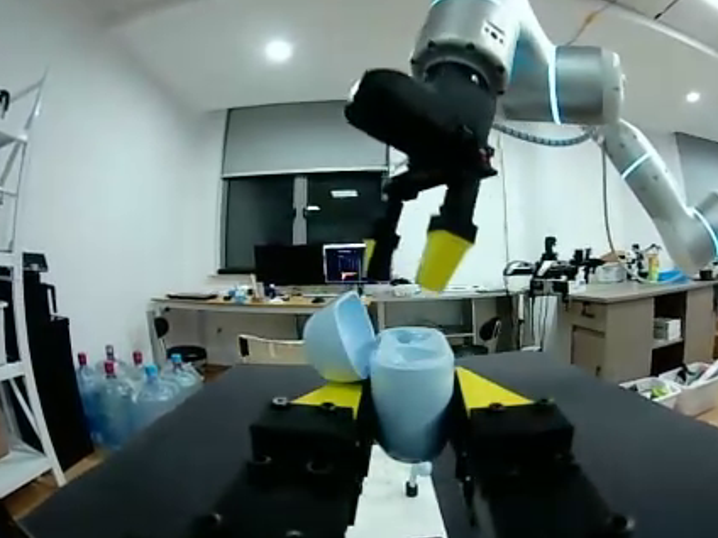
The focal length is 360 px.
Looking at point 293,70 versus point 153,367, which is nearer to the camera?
point 153,367

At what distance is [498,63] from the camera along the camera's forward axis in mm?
251

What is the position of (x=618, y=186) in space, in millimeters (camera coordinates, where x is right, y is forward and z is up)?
(2569, 2792, 783)

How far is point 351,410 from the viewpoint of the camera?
0.315ft

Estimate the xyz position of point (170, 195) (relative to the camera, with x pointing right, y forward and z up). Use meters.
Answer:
(-1.639, 2.708, 0.582)

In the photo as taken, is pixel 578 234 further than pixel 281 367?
Yes

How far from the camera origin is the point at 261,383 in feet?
2.015

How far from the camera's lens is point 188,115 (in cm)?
284.7

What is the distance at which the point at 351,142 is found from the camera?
3.066 metres

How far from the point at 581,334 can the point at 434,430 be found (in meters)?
2.080

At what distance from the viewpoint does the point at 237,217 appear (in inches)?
127.37

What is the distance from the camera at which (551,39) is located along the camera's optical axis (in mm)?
1779

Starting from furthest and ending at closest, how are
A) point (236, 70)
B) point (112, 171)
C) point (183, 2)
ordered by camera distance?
point (236, 70) → point (112, 171) → point (183, 2)

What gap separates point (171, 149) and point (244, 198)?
862 millimetres

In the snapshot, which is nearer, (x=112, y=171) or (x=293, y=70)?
(x=112, y=171)

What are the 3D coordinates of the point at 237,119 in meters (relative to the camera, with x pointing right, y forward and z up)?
(-1.228, 3.133, 1.420)

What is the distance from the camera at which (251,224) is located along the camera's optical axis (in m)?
3.225

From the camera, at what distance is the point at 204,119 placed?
122.92 inches

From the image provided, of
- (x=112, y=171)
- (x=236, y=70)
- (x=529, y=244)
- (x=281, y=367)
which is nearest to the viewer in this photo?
(x=281, y=367)

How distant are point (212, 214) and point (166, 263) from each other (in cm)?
67.6

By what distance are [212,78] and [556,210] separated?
3.230 meters

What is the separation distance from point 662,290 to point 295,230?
9.489ft

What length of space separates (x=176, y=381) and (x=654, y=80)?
12.959 feet
